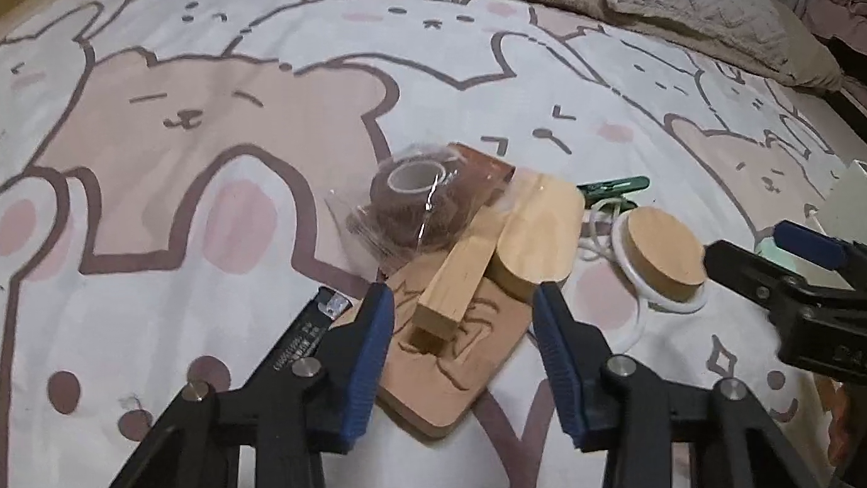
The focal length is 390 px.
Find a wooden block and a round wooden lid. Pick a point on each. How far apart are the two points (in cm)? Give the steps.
Wooden block: pixel (440, 309), depth ≈ 13.7 cm
Round wooden lid: pixel (664, 250), depth ≈ 20.8 cm
Difference across the image ≈ 13.0 cm
Depth difference = 20.8 − 13.7 = 7.1 cm
Straight-line distance = √(difference across the image² + depth difference²) = √(13.0² + 7.1²) = 14.8 cm
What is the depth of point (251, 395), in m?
0.070
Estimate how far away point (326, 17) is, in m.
0.392
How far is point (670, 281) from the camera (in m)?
0.192
